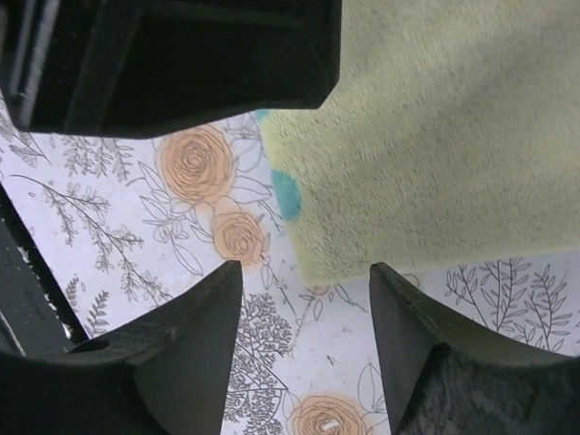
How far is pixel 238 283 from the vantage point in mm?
139

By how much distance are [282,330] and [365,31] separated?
13.8 centimetres

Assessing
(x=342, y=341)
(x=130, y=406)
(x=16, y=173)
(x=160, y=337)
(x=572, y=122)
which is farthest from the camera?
(x=16, y=173)

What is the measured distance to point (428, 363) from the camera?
74mm

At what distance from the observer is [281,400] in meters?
0.211

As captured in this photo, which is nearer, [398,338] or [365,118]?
[398,338]

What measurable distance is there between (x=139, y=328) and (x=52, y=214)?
0.177m

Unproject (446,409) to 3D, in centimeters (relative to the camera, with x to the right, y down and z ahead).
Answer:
(2.5, 3.1, 6.5)

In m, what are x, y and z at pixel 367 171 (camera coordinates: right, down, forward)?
(0.031, -0.018, 0.163)

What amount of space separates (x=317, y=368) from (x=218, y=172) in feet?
0.348

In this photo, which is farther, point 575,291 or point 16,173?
point 16,173

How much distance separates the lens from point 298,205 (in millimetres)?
178

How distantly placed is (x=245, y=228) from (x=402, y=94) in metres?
0.093

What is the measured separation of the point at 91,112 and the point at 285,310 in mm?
152

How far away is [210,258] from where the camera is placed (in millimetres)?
207

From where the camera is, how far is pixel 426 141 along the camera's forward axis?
15.2 centimetres

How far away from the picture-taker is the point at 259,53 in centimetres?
9.2

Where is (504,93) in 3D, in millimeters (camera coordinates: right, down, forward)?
(75, -43, 141)

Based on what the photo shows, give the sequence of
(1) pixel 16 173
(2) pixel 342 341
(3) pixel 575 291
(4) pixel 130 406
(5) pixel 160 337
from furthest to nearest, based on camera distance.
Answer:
1. (1) pixel 16 173
2. (2) pixel 342 341
3. (3) pixel 575 291
4. (5) pixel 160 337
5. (4) pixel 130 406

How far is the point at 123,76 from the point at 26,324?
23.8cm

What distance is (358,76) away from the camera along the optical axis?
0.156 m

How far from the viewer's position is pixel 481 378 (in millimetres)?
51
